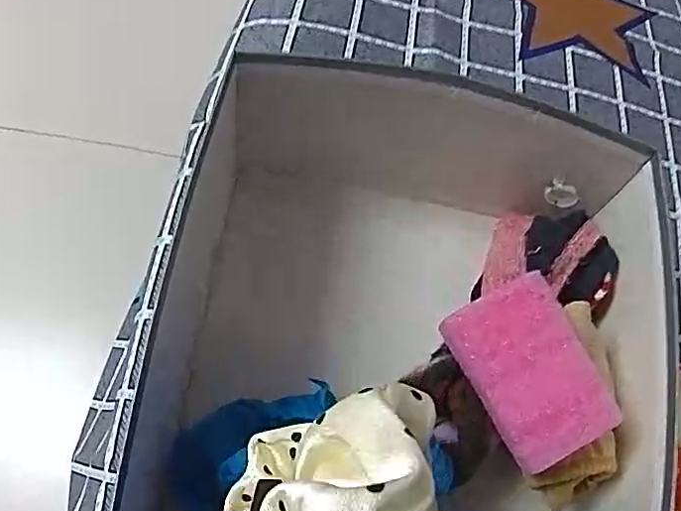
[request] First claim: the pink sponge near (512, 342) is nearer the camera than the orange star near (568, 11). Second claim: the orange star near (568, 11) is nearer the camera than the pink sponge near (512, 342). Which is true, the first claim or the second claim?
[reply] The first claim
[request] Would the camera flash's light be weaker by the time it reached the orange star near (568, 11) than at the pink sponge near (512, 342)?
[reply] Yes
